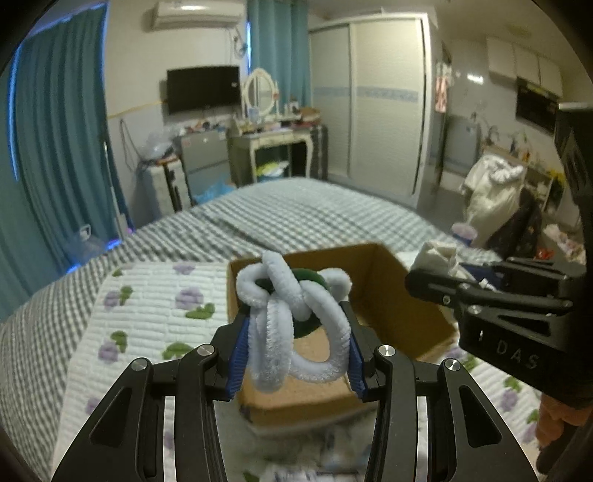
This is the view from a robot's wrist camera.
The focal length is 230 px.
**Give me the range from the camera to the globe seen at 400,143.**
Not in frame

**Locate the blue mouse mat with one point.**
Not in frame

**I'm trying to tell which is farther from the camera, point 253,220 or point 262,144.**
Point 262,144

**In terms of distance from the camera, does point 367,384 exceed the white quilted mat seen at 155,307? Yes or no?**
No

